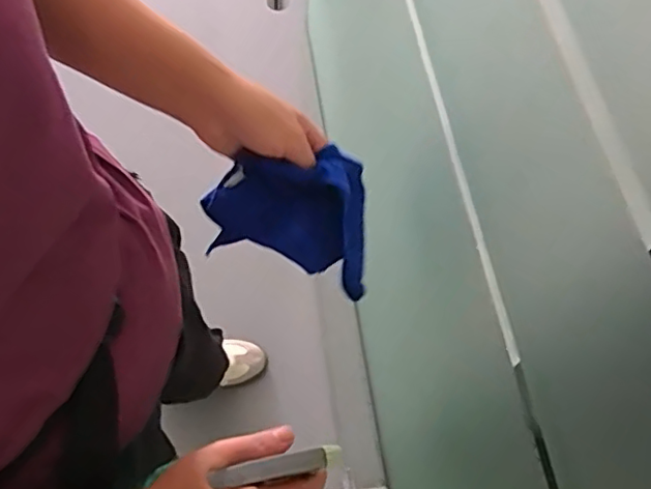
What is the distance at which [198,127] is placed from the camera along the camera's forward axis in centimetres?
49.2

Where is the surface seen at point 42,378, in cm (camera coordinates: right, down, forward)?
(-16.0, 7.6, 35.3)

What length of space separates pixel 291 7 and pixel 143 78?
57.5 centimetres

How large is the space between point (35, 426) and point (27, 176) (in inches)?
6.46

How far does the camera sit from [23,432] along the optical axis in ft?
1.171

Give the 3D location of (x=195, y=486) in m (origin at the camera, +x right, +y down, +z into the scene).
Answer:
(-0.086, 0.158, 0.417)

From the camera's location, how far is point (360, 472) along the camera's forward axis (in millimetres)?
1259

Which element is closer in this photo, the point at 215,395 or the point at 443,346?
the point at 443,346

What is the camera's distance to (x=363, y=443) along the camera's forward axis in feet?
4.144

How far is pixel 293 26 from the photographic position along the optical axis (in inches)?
39.73

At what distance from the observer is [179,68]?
0.460 meters

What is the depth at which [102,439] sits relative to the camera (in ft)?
1.358

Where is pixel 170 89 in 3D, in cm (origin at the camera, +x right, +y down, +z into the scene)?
(-11.8, -11.8, 46.9)

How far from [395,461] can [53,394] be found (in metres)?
0.512

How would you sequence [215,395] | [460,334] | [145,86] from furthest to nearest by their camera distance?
[215,395], [460,334], [145,86]

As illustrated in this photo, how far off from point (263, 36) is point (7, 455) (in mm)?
804

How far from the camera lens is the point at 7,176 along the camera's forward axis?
0.261 metres

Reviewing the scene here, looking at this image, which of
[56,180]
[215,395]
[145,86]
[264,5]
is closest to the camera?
[56,180]

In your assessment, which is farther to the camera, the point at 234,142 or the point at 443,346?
the point at 443,346

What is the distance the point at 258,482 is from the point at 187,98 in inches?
11.01

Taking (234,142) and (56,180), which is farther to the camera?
(234,142)

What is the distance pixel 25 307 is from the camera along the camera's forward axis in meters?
0.337

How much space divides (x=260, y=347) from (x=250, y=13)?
27.14 inches
